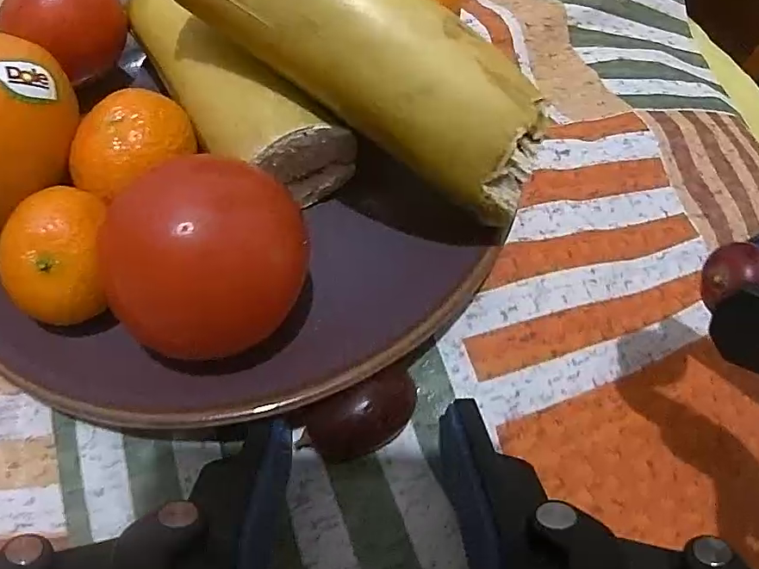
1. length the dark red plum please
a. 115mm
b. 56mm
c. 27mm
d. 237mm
c.
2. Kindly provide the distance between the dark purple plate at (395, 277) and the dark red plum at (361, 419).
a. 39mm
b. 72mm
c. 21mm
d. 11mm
a.
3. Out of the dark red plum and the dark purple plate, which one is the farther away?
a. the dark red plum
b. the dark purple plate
b.
